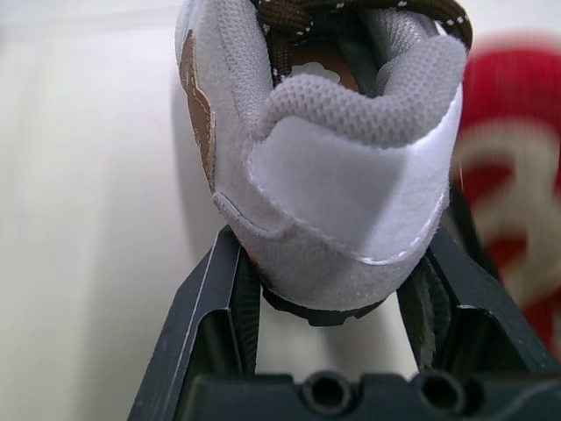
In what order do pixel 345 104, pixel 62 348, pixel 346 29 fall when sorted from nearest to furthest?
1. pixel 345 104
2. pixel 346 29
3. pixel 62 348

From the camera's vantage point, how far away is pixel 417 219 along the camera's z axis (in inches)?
2.34

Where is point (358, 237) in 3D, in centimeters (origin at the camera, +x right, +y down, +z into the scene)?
(1.3, 0.4, 5.8)

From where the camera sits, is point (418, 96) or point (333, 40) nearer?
point (418, 96)

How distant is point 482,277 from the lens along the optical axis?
0.220 ft

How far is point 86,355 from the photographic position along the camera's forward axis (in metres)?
0.11

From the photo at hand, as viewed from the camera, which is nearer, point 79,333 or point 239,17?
point 239,17

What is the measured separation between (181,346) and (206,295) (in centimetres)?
1.0

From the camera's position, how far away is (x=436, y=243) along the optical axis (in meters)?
0.07

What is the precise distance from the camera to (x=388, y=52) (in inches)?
2.74

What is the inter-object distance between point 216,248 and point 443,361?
0.05 metres

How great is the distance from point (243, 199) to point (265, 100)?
0.062ft

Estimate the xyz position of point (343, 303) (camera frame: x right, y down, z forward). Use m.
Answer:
(0.012, 0.018, 0.068)

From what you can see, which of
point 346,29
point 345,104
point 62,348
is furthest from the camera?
point 62,348

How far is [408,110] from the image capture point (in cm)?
5.4

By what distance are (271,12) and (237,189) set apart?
0.04 m

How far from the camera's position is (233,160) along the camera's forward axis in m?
0.07

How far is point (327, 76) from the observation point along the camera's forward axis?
0.08m

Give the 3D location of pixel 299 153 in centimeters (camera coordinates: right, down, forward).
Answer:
(0.2, -1.0, 5.6)

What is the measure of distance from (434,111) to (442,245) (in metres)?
0.03

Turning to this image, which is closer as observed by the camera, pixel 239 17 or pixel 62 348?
pixel 239 17

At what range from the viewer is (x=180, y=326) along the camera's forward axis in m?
0.06

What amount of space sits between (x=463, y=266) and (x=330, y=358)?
5.4 centimetres
